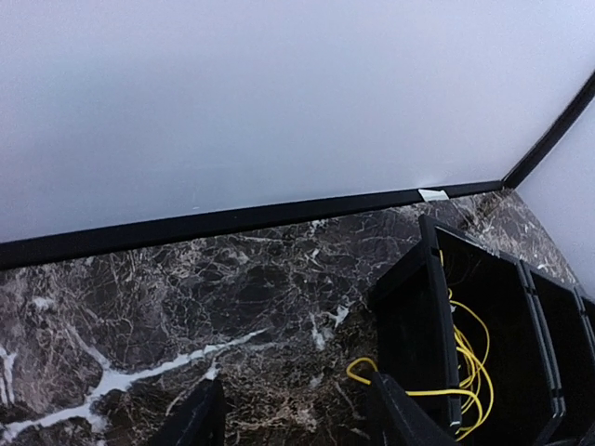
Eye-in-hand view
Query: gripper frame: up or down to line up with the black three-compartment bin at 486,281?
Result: down
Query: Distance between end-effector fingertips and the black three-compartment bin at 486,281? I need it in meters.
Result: 0.225 m
